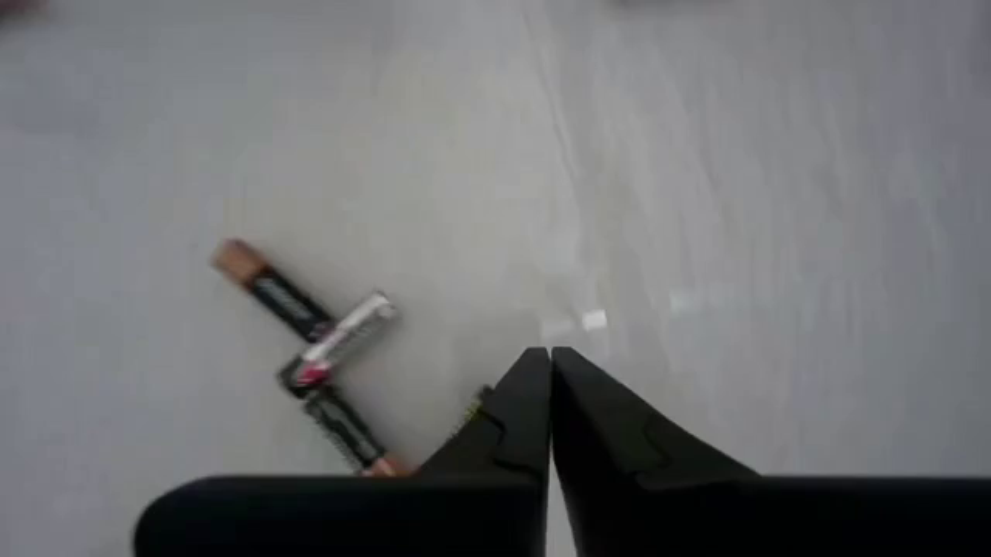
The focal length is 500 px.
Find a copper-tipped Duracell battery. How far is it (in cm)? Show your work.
Location: (239, 262)
Edge pixels: (220, 246), (324, 332)
Size in pixels = √((324 - 220)² + (332 - 246)²) = 135 px
Physical size ≈ 5.1 cm
Distance from the camera = focal length × physical size / size in pixels = 500 × 5.1 / 135 = 18.9 cm
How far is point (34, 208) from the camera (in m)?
0.20
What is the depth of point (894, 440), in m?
0.19
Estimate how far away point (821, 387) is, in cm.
19.2
